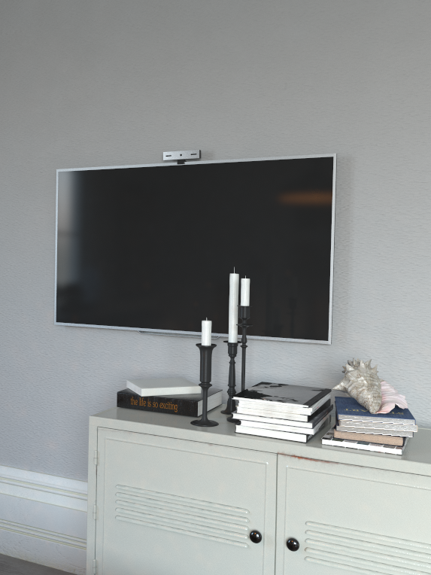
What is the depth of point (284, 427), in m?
1.881
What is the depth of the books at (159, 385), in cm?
215.6
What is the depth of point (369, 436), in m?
1.789
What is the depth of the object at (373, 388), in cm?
179.0
